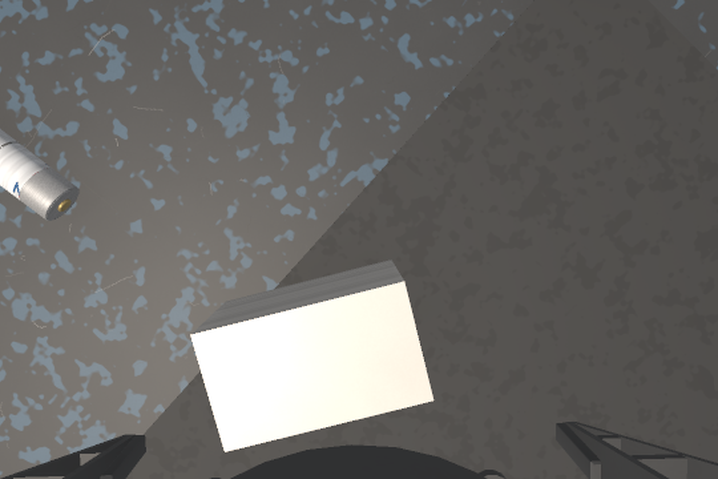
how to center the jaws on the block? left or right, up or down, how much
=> 1.3cm to the left and 0.2cm up
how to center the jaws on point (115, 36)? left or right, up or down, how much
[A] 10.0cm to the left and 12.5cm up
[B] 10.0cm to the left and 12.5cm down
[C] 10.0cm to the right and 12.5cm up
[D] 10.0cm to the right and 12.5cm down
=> [A]
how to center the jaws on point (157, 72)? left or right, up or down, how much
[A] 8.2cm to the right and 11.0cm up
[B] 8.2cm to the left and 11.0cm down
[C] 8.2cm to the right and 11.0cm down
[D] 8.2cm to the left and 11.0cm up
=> [D]
